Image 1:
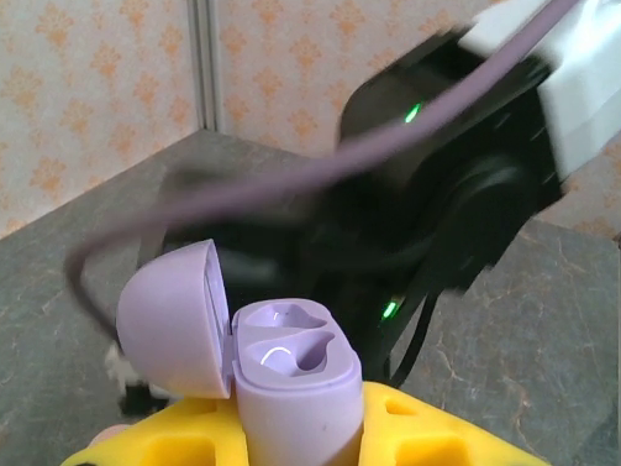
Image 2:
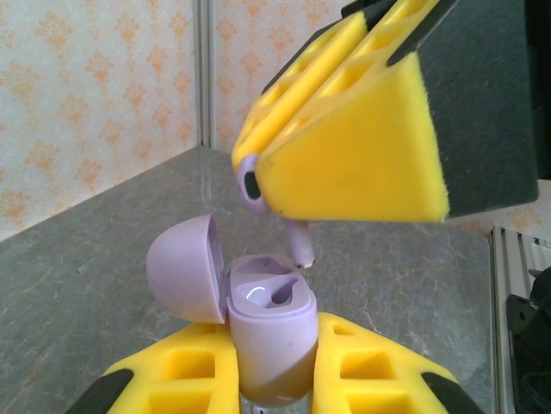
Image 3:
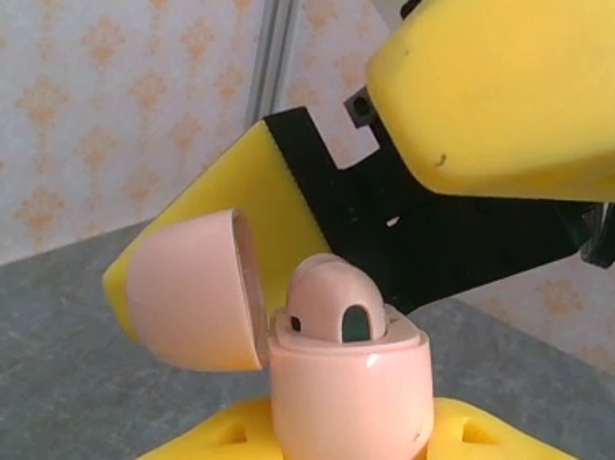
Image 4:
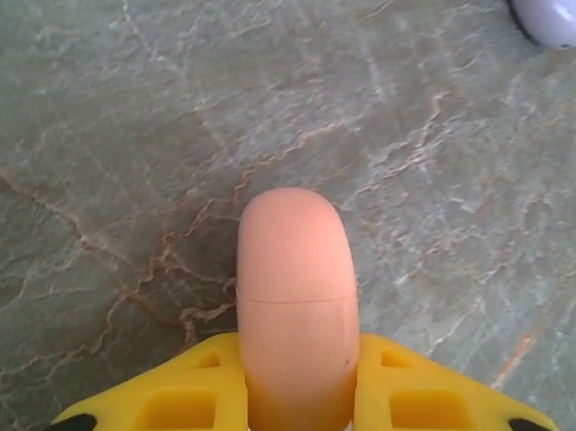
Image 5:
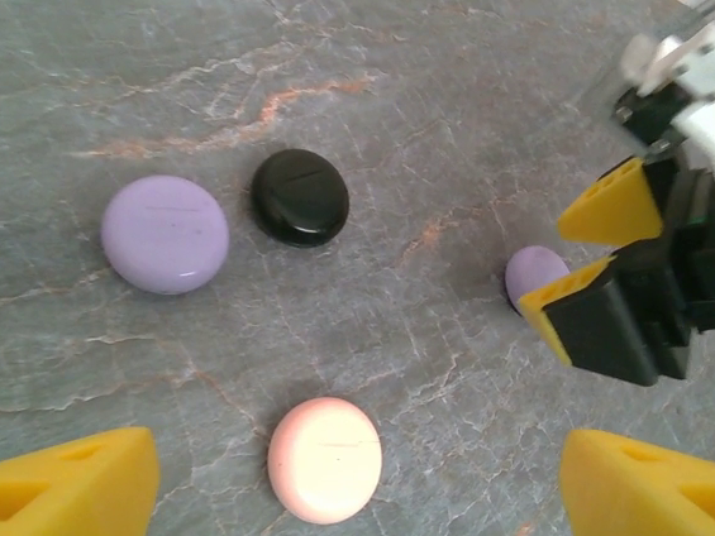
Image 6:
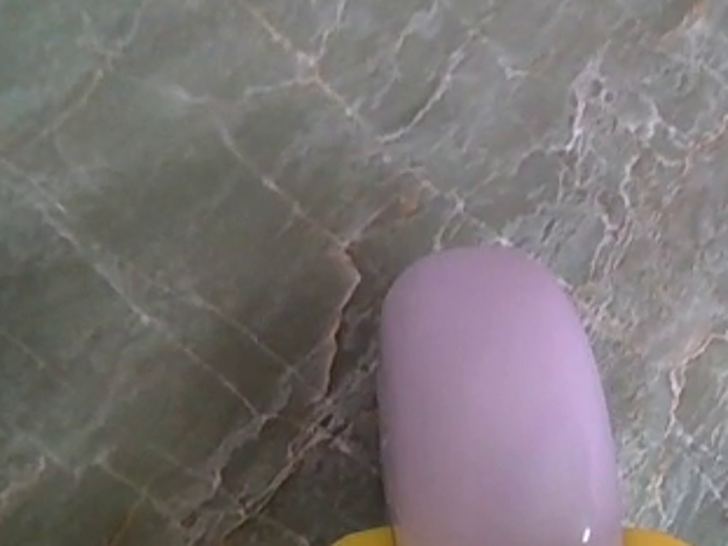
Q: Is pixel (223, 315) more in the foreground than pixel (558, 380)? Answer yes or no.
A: no
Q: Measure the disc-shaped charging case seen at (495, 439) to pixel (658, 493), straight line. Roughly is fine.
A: approx 7 cm
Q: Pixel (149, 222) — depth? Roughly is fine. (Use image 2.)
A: Its depth is about 60 cm.
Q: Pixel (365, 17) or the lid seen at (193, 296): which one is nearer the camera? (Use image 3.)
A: The lid seen at (193, 296) is the nearer one.
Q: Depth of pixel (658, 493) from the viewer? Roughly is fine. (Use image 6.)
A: It's about 14 cm away.
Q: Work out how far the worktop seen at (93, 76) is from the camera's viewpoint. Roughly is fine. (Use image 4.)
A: Maybe 10 cm.
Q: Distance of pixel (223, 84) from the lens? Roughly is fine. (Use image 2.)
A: That's 85 cm.
